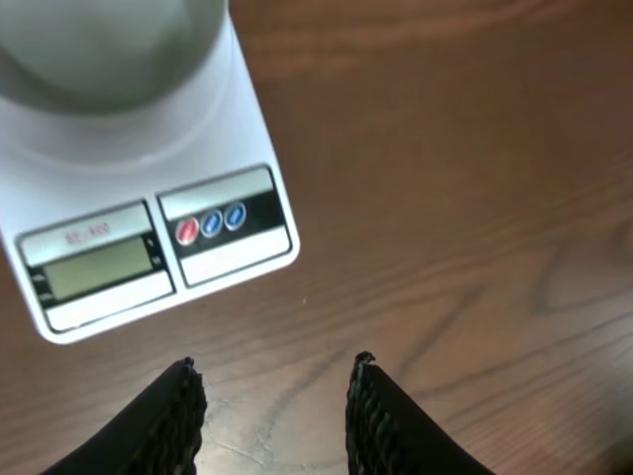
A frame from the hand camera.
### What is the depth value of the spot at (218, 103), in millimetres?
234 millimetres or so.

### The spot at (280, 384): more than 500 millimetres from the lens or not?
Nope

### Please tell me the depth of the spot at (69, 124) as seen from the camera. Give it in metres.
The depth is 0.193 metres.

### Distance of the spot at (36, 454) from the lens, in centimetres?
Looks like 21.9 centimetres.

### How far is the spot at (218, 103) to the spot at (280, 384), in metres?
Best guess: 0.173 metres.

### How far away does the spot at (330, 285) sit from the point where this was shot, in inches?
About 11.2 inches from the camera.

